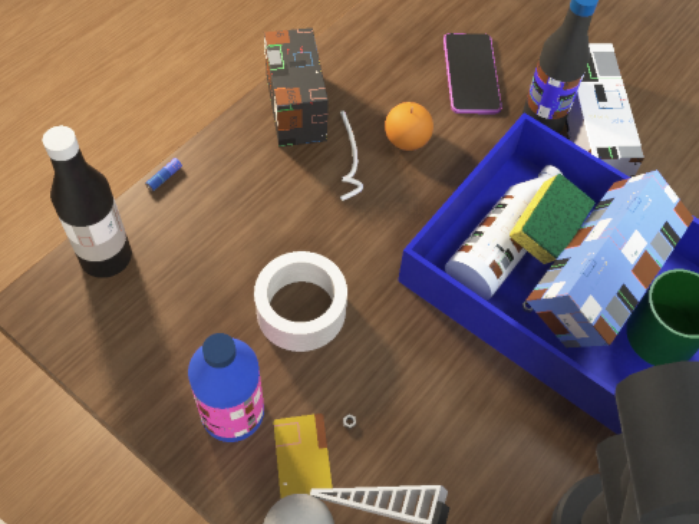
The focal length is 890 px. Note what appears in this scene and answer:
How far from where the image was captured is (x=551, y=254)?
99.9 centimetres

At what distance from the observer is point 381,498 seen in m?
0.820

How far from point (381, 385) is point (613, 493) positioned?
0.309 m

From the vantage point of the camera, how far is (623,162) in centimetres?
110.0

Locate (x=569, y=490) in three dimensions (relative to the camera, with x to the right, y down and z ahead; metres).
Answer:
(0.228, 0.236, 0.923)

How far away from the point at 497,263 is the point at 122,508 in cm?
91.1

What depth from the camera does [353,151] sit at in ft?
3.788

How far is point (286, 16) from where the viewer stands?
2.174 meters

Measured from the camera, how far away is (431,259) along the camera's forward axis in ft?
3.556

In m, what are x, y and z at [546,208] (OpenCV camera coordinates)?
(0.225, -0.061, 1.002)

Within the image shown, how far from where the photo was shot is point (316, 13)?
7.162ft

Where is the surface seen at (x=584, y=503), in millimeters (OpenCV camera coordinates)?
(242, 247, 914)

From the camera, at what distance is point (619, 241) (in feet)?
3.104

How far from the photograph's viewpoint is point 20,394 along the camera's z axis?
1.691m

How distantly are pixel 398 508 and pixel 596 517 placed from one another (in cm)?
19.3
